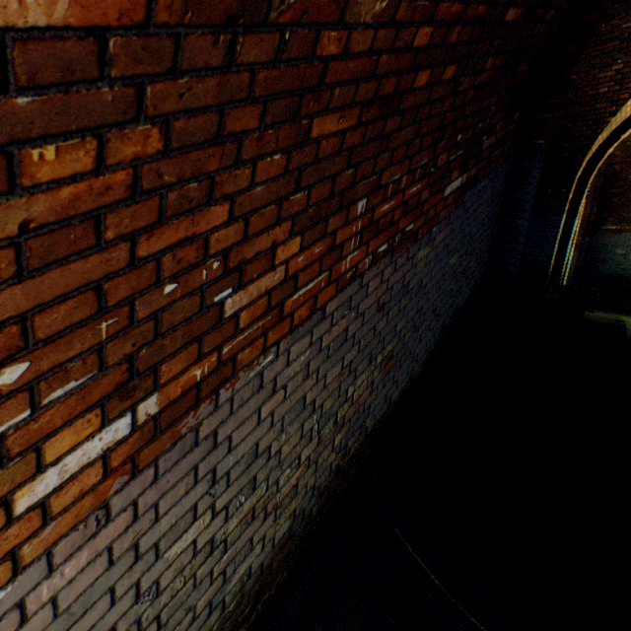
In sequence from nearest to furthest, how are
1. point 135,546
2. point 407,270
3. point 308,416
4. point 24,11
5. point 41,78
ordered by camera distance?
1. point 24,11
2. point 41,78
3. point 135,546
4. point 308,416
5. point 407,270

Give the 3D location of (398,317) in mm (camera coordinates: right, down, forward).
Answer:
(618, 18, 2342)

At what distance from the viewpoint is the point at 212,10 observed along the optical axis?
30.4 inches

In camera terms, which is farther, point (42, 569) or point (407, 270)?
point (407, 270)

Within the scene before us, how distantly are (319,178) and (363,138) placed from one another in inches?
13.6

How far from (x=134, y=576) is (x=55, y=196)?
1.35 metres

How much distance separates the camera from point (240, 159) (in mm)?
1042

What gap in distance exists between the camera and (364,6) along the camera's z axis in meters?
1.12

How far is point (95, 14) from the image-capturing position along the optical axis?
24.5 inches

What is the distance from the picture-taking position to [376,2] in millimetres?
1155

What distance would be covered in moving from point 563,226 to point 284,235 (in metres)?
8.53

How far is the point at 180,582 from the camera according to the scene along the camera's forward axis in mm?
1364

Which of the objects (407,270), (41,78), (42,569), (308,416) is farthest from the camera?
(407,270)

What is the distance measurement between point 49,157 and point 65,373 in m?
0.54

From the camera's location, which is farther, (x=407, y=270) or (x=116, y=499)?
(x=407, y=270)

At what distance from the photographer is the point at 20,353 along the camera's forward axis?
0.78 meters

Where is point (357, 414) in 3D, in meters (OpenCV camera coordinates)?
(0.29, 0.69, 2.19)

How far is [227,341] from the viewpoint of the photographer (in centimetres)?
125

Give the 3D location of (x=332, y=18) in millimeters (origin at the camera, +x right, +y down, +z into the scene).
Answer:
(57, -990, 1051)

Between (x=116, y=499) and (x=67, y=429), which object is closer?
(x=67, y=429)

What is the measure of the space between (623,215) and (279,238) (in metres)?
13.2

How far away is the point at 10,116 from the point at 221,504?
4.94 feet

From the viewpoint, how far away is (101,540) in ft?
3.50
